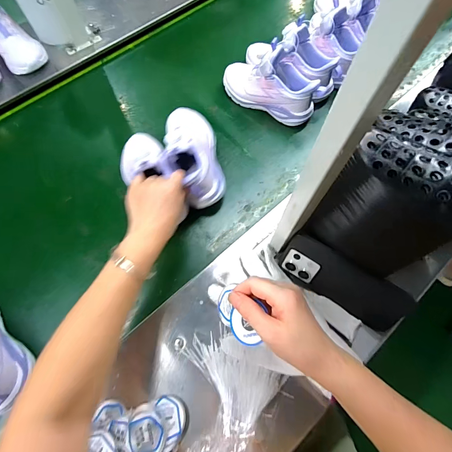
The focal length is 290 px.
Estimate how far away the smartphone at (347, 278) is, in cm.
40.5
